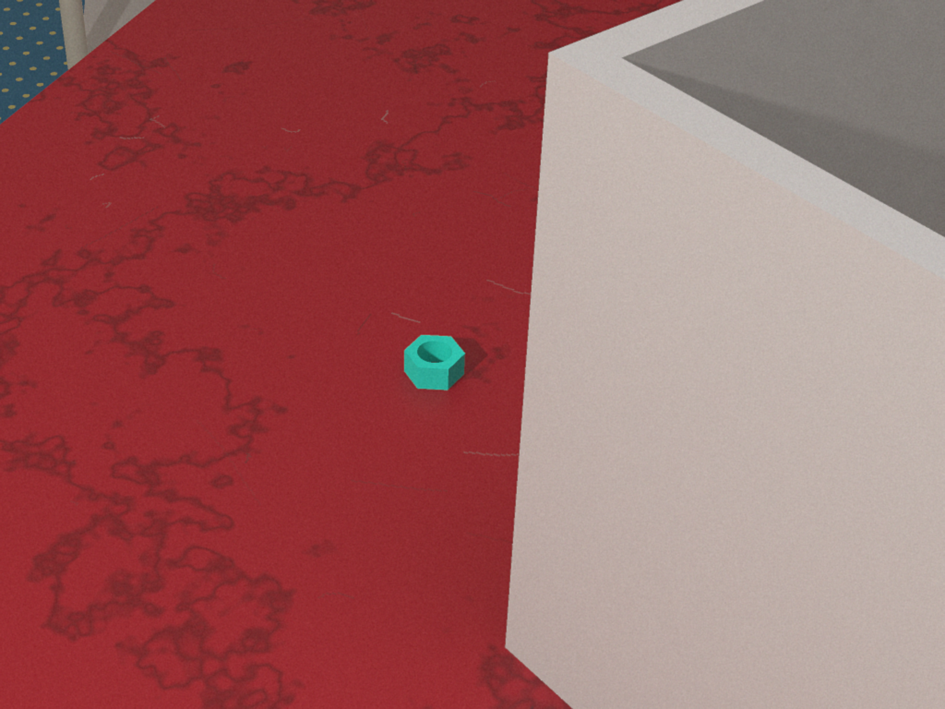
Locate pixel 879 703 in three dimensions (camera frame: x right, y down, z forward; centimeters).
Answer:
(7.8, 6.7, 31.1)

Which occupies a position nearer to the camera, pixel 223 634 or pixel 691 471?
pixel 691 471

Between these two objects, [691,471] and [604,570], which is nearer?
[691,471]

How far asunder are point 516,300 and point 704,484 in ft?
0.704

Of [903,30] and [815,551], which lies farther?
[903,30]

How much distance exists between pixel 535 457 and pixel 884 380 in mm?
111

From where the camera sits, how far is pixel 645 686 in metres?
0.373

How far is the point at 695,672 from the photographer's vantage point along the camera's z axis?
0.355 metres

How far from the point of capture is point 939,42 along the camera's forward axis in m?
0.389

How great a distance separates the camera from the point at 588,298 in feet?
1.091

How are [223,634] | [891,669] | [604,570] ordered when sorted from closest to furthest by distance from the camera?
[891,669] < [604,570] < [223,634]

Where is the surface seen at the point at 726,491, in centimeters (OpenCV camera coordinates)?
(5.0, 2.7, 32.2)

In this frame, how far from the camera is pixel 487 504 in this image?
1.505ft

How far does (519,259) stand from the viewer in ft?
1.812

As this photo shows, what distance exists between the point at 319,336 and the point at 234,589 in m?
0.110

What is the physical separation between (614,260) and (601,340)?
0.021m

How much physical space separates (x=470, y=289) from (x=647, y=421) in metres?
0.211

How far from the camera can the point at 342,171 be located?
1.941 ft

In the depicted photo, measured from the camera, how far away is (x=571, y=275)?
334 millimetres

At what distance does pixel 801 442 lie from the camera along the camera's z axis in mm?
299

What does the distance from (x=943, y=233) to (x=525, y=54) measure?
0.263m

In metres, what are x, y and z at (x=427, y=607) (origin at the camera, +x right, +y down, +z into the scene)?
(-0.012, 0.066, 0.428)

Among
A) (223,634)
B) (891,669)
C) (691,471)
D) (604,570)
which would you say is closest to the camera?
(891,669)
